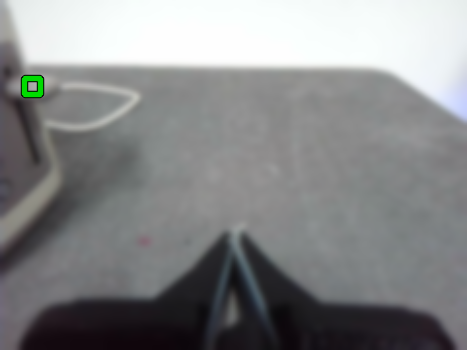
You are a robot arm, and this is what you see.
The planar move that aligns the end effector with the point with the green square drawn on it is 14.4 centimetres left and 4.6 centimetres up.
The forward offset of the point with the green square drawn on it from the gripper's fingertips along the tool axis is 12.2 centimetres.
